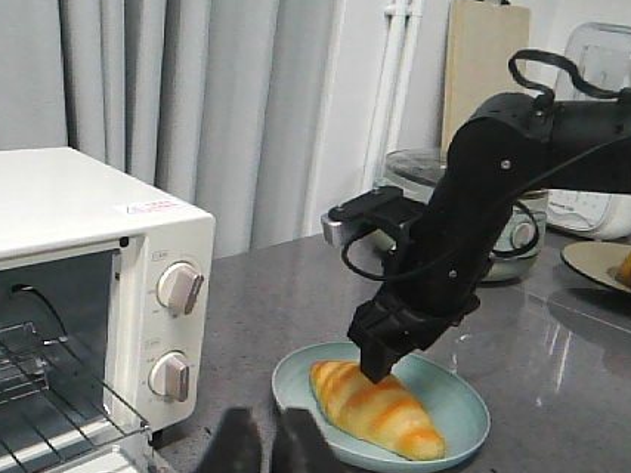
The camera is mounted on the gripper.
* **the spot at 5,167 camera depth (centimeters):** 55.5
* **the spot at 426,89 or the spot at 114,299 farther away:** spot at 426,89
* **the spot at 280,296-the spot at 275,150 closer to camera:** spot at 280,296
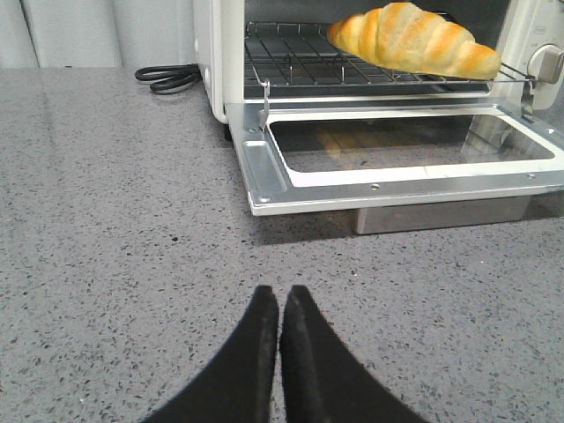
* **the spot at 67,159 camera depth (centimeters):** 37.5
* **the spot at 48,309 or the spot at 62,100 farther away:** spot at 62,100
* **the spot at 53,288-the spot at 535,229 closer to camera:** spot at 53,288
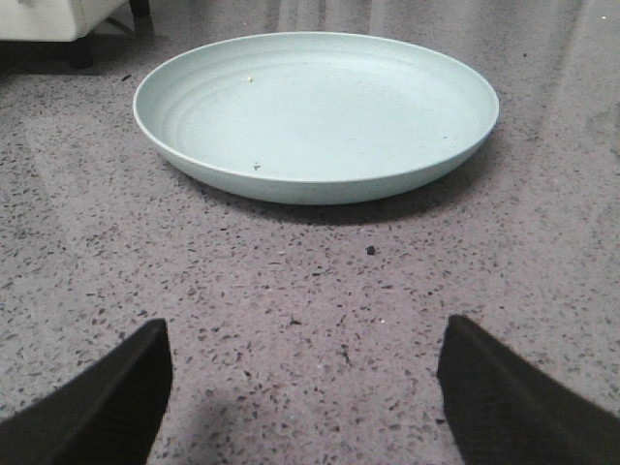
* **the spot at 445,175 camera depth (centimeters):** 25.1
* **the spot at 487,163 or the spot at 557,230 farther away:** spot at 487,163
* **the spot at 417,409-the spot at 87,111 closer to camera:** spot at 417,409
